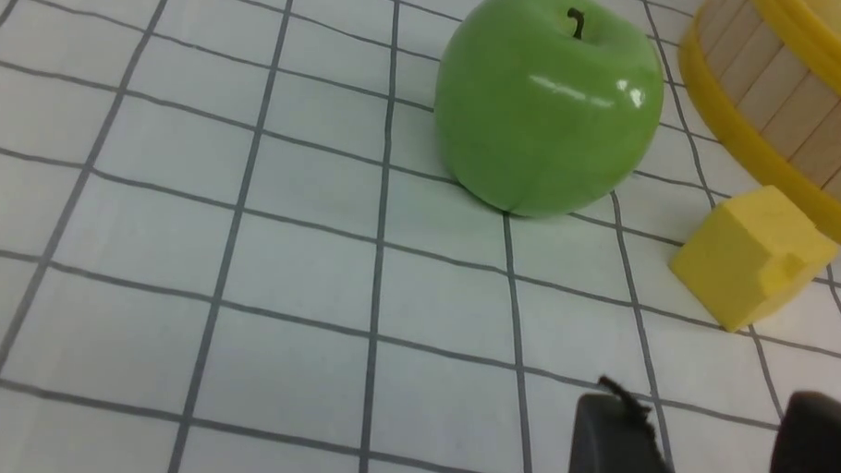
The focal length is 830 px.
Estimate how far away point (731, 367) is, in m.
0.290
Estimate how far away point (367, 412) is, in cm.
23.2
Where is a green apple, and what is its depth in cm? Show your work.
Location: (548, 85)
Edges: (484, 199), (602, 6)
Apparent span = √((602 - 484)² + (199 - 6)²) = 226 px
Physical span ≈ 7.7 cm
Distance = focal length · physical span / apparent span = 830 · 7.7 / 226 = 28.3 cm
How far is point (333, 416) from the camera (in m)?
0.227
